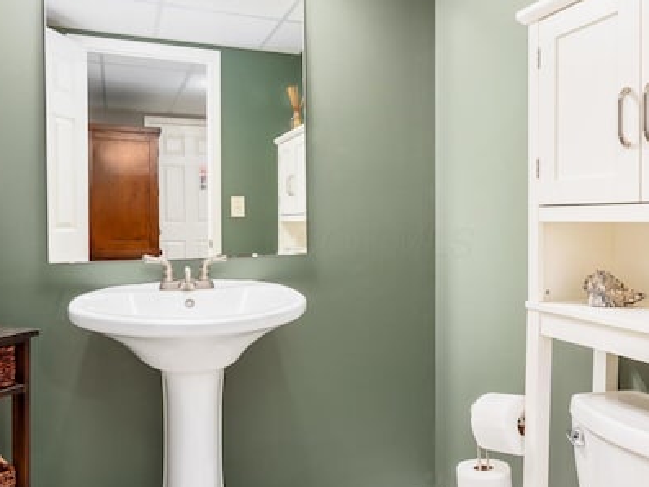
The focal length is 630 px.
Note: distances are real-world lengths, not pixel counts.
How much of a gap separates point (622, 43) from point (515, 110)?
0.72 metres

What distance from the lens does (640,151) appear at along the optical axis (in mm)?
1224

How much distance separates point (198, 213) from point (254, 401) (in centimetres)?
69

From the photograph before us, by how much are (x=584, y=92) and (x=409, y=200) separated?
1117mm

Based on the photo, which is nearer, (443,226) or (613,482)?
(613,482)

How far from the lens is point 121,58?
2.07 m

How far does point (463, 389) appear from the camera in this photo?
90.2 inches

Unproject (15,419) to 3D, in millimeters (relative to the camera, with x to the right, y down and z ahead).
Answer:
(-827, 473, 1752)

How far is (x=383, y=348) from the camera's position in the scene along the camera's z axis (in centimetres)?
242

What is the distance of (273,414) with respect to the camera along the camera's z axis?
7.44ft

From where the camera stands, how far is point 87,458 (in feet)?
6.73

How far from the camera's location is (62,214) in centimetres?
201

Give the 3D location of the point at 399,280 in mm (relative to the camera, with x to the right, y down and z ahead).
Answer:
(296, 143, 2431)

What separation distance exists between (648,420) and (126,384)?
1.56m

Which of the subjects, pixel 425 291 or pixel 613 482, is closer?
pixel 613 482

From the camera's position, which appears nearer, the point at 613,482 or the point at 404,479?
the point at 613,482

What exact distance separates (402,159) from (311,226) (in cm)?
46

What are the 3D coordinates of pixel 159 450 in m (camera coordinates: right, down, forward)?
(-0.54, 0.69, 2.13)

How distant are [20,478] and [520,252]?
1576 millimetres

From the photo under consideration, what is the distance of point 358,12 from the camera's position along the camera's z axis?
237 centimetres

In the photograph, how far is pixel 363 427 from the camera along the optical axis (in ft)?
7.86
